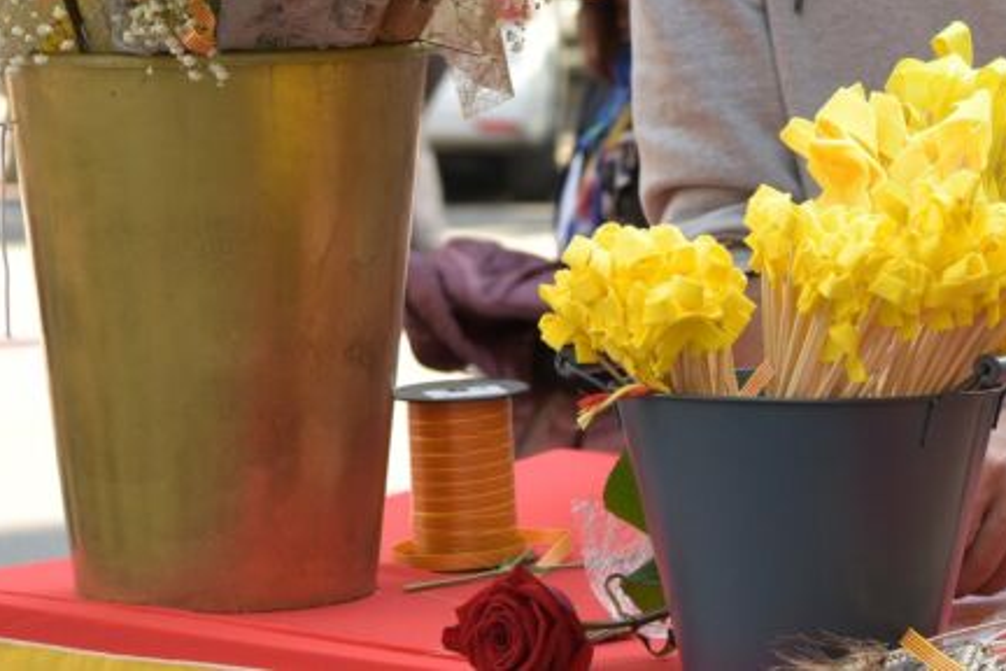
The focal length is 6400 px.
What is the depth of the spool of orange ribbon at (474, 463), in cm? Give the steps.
Edges: (466, 376), (466, 574)
True size ≈ 14.8 cm
Size in the image = 574 − 376 = 198 px
Depth = focal length × true size / size in the image = 6400 × 14.8 / 198 = 478.4 cm
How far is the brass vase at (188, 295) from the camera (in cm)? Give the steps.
Edges: (227, 56), (227, 612)
True size ≈ 38.1 cm
Size in the image = 612 − 56 = 556 px
Depth = focal length × true size / size in the image = 6400 × 38.1 / 556 = 438.6 cm
